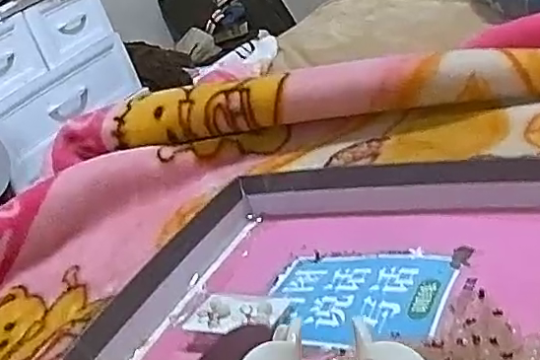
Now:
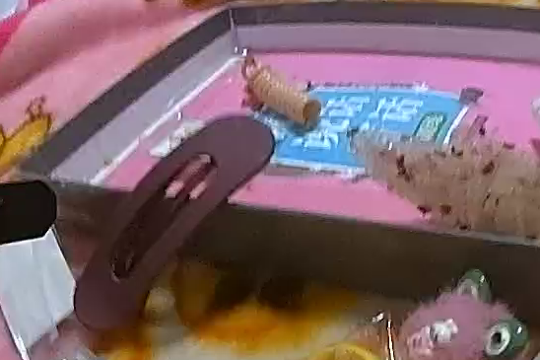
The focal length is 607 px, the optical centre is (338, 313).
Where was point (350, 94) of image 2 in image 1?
[353, 264]
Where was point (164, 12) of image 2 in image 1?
[180, 172]
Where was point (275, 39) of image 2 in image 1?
[284, 206]
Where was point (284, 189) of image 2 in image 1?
out of view
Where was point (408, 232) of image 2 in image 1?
out of view
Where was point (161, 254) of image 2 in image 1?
out of view
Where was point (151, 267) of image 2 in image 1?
out of view
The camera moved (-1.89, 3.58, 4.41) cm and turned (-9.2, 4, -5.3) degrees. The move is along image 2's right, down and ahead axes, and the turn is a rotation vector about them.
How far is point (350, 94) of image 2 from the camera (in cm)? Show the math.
Same point in image 1: (353, 264)
Lens distortion: too large to triangulate
Depth ≈ 35.0 cm
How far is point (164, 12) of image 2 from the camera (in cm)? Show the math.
Same point in image 1: (180, 172)
Lens distortion: too large to triangulate
Depth ≈ 52.4 cm
